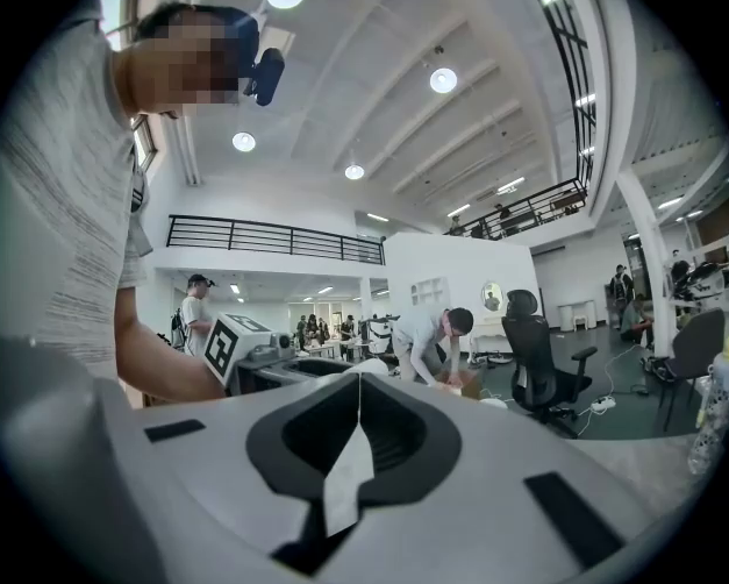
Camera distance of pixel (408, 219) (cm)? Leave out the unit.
660.7
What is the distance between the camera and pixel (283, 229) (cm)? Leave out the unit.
423.3
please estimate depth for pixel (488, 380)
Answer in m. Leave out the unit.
2.121
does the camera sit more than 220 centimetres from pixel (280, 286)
yes
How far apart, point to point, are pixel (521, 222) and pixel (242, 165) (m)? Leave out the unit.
7.855
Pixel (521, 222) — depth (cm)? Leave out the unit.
359.9
